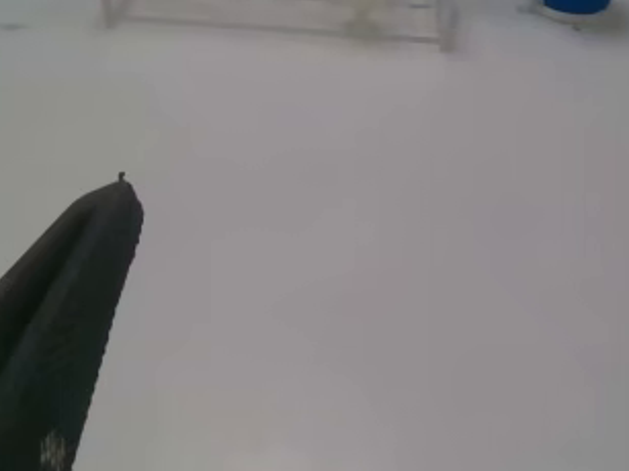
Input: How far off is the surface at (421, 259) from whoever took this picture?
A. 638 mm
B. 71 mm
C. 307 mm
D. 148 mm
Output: C.
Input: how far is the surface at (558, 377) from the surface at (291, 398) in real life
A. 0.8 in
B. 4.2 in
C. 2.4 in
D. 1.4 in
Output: B.
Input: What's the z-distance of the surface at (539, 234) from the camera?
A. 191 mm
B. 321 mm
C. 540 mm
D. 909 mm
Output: B.
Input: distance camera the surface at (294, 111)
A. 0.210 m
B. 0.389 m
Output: B.
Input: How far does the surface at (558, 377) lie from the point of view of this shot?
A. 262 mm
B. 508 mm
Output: A.
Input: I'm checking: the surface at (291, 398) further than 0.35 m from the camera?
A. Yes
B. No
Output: B.
